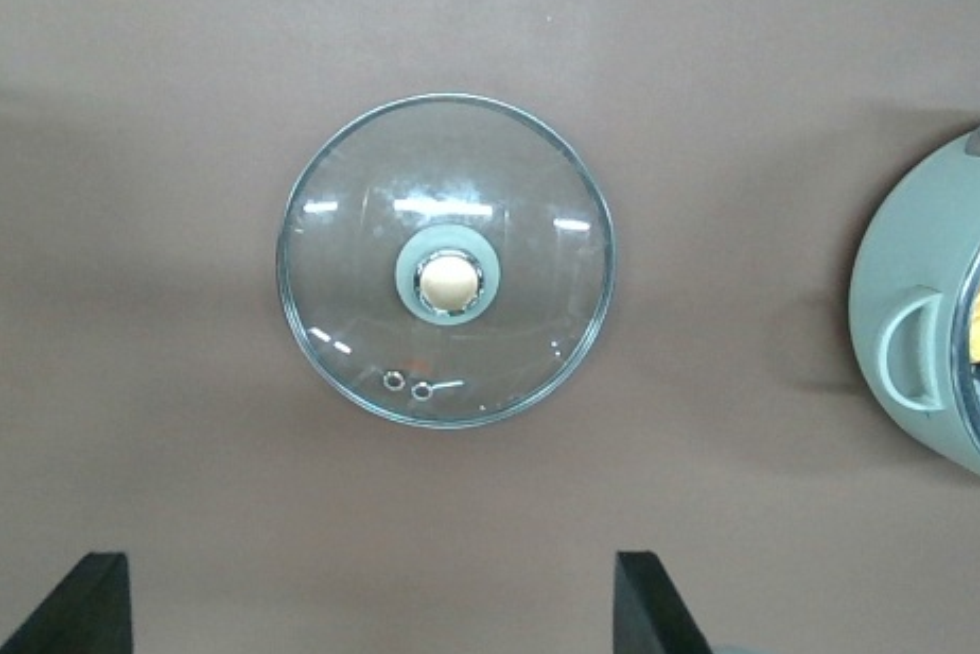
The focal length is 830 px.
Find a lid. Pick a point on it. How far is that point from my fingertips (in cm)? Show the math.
Where the fingertips would meet: pixel (375, 571), depth: about 16.4 cm
Lid: pixel (446, 241), depth: about 55.5 cm
Forward = object depth - fingertip depth = 55.5 - 16.4 = 39.1 cm
Right of the fingertips: about 2.4 cm
Down from the fingertips: about -7.5 cm
Straight-line distance = sqrt(forward^2 + right^2 + down^2) = sqrt(39.1^2 + 2.4^2 + (-7.5)^2) = 39.9 cm
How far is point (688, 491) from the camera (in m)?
0.61
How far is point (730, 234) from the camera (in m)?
0.58
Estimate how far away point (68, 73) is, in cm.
55.7
